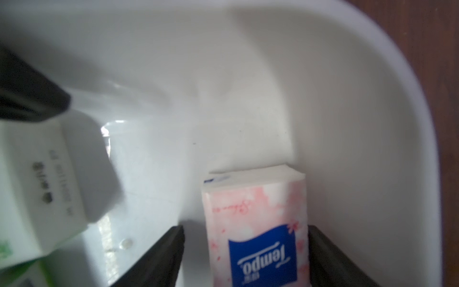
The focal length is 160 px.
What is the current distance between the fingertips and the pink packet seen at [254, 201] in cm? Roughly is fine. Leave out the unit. 3
